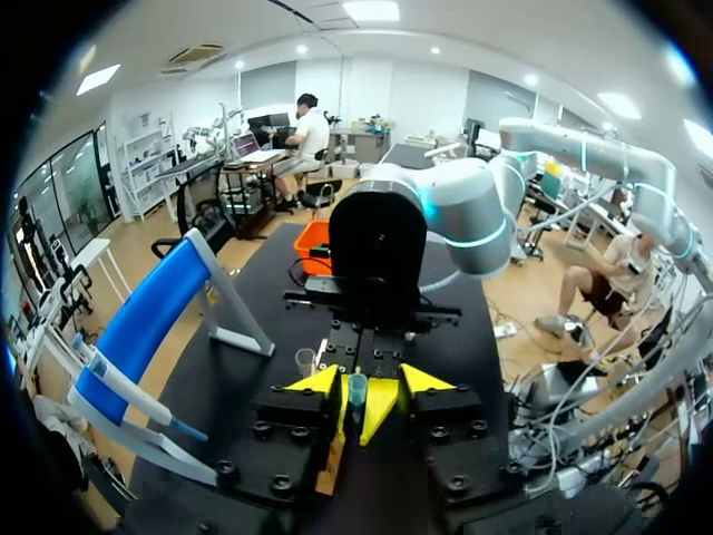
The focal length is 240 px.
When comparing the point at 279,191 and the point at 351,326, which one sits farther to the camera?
the point at 279,191

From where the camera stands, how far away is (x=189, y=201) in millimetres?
956

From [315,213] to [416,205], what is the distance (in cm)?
180.2

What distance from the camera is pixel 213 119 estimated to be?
3.52 m

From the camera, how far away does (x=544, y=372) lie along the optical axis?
84.1 centimetres

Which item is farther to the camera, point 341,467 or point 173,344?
point 173,344

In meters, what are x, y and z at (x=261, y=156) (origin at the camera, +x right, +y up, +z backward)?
(-0.974, 1.113, -1.791)

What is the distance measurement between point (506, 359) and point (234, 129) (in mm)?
3960

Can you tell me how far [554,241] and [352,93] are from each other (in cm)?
461.9

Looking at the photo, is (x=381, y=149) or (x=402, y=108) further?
(x=402, y=108)

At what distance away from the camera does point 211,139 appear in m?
1.80

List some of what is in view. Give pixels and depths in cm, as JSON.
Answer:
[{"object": "tube", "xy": [358, 388], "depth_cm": 11.8}]

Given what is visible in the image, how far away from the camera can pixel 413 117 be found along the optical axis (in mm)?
4008

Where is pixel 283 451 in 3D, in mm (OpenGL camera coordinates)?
(-30, -60, -63)

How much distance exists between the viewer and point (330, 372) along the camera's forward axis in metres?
0.11

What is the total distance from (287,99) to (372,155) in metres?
2.75

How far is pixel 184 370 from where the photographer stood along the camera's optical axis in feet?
1.19

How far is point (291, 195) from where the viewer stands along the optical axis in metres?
2.63
